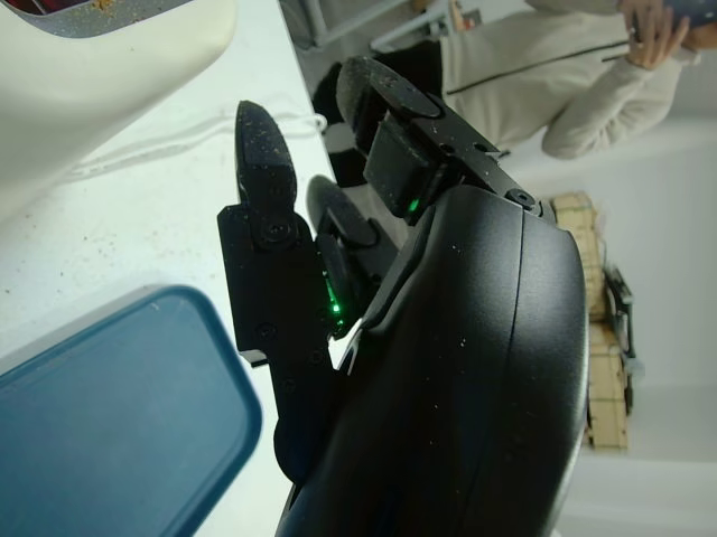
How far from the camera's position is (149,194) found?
0.859 feet

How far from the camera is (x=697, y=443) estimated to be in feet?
6.465

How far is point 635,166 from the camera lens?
2.115 m

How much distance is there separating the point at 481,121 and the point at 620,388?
233.9 centimetres

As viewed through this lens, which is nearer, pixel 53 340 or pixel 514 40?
pixel 53 340

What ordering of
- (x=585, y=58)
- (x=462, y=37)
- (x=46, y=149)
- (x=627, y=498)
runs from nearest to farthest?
(x=46, y=149)
(x=585, y=58)
(x=462, y=37)
(x=627, y=498)

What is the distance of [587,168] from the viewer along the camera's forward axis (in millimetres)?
2205

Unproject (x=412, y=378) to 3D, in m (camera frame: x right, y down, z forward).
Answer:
(0.012, 0.021, 0.061)

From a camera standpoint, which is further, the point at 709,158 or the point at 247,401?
the point at 709,158

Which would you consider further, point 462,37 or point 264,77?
point 462,37

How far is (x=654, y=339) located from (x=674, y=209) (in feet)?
2.812

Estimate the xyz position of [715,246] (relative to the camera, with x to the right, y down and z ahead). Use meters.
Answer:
(2.296, -0.100, 2.017)

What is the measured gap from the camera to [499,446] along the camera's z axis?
56 mm

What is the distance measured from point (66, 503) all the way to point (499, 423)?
0.827 feet

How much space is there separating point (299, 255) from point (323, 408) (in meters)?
0.035

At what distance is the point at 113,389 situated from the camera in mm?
218

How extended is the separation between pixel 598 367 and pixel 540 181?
4.254ft

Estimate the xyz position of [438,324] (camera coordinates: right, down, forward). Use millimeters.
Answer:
(18, 12, 64)

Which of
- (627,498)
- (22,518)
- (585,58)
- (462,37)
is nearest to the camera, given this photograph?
(22,518)

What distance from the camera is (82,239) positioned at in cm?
21.7

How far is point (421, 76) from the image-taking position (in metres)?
0.776

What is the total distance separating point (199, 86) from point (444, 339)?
35.6 centimetres

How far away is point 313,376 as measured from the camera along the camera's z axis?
0.236 ft
